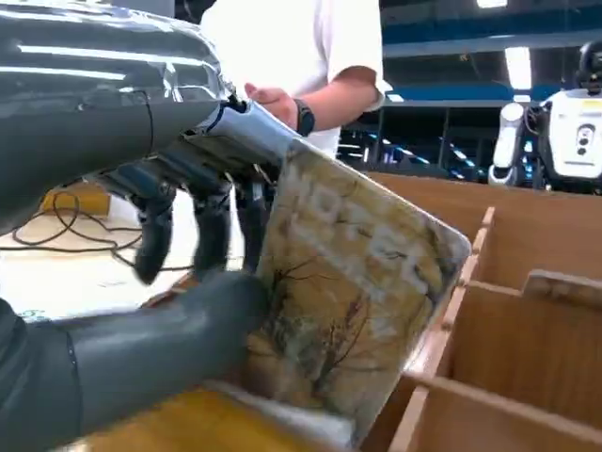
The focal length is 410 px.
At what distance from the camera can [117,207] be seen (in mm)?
953

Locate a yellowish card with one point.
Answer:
[346, 293]

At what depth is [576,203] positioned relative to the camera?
0.214m

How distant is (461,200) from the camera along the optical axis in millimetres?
239

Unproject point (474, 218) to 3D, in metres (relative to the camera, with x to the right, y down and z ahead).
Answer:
(0.096, -0.004, 0.234)

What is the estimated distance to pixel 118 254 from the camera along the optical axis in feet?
1.720

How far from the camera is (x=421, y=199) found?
0.248 meters

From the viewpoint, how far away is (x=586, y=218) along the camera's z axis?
21.2cm

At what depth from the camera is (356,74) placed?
0.815 metres

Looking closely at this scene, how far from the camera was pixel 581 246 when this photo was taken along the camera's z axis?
0.698 ft
